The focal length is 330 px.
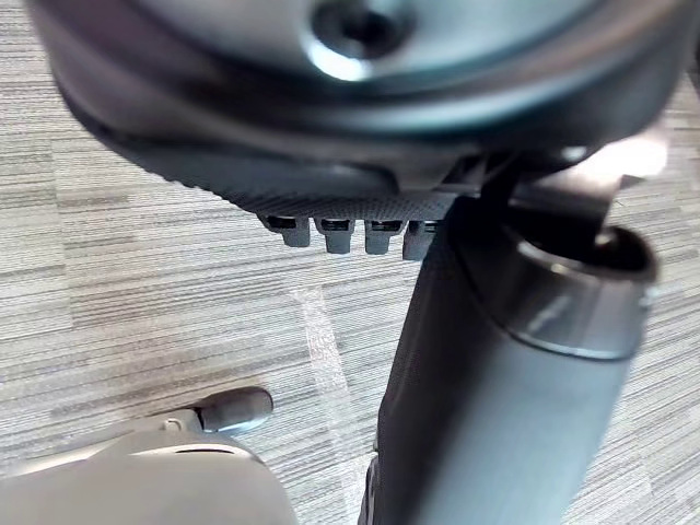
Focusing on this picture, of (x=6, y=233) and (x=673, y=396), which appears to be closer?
(x=6, y=233)

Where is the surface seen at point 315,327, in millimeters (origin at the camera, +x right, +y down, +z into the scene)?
(-83, 85, 560)

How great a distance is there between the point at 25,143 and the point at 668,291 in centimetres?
140.1

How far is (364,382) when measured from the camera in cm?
57.3

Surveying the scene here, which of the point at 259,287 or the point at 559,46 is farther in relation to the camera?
the point at 259,287

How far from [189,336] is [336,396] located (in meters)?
0.256

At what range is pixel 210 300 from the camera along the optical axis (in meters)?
0.519

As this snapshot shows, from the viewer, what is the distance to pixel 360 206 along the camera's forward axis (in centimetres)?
7.0

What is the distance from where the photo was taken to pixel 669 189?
928mm

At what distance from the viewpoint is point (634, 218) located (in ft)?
2.794

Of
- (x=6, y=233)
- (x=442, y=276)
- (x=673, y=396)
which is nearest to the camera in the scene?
(x=442, y=276)

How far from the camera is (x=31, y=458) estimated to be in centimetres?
43.7

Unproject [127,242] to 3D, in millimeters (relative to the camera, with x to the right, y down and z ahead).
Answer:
(-364, -56, 499)

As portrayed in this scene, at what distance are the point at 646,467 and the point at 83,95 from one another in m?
1.077

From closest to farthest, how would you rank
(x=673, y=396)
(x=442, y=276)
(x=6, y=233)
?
1. (x=442, y=276)
2. (x=6, y=233)
3. (x=673, y=396)

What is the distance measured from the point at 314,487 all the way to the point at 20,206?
621mm

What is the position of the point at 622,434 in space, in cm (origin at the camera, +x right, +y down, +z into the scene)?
(58.3, 35.1, 71.8)

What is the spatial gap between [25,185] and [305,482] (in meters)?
0.626

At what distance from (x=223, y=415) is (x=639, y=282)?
53.9 centimetres

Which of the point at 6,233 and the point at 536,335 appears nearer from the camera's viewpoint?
the point at 536,335

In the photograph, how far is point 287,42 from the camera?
0.038m

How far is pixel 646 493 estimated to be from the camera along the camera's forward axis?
0.718 metres

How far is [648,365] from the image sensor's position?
780 millimetres
